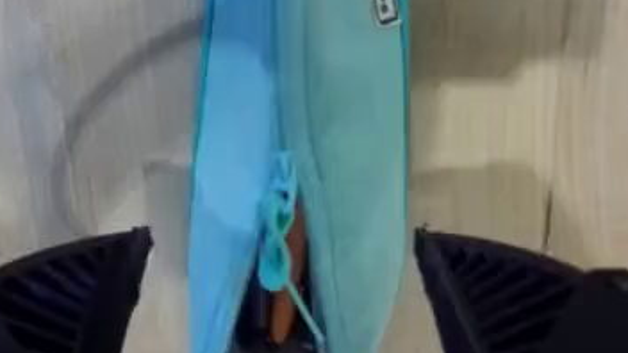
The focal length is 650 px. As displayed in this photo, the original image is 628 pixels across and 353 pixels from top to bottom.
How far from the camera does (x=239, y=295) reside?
0.733 feet

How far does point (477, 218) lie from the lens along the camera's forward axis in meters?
0.314

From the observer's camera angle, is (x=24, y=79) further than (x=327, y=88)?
Yes

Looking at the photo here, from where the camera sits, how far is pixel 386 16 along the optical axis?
0.808ft

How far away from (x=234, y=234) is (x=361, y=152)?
0.175ft

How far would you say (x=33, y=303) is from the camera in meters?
0.146

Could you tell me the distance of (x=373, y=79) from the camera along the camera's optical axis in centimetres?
23.9

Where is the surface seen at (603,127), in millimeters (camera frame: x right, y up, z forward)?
(130, 22, 301)

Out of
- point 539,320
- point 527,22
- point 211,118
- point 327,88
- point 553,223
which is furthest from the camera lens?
point 553,223

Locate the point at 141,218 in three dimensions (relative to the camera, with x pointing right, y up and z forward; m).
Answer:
(-0.085, -0.021, 0.319)

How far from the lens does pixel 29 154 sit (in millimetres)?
311

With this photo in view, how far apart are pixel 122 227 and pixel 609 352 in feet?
0.803

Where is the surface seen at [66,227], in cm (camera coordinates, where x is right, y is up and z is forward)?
(-12.4, -2.6, 32.1)

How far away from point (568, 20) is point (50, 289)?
0.784 feet

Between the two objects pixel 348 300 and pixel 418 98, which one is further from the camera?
pixel 418 98

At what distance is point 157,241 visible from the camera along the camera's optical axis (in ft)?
1.055

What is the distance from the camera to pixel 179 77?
299mm

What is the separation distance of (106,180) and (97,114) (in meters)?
0.033

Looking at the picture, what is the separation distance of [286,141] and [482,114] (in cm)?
12.9

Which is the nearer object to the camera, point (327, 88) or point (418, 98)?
point (327, 88)

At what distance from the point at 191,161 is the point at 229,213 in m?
0.084

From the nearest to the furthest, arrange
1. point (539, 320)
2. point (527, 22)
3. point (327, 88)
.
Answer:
point (539, 320) < point (327, 88) < point (527, 22)

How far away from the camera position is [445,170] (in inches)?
12.12
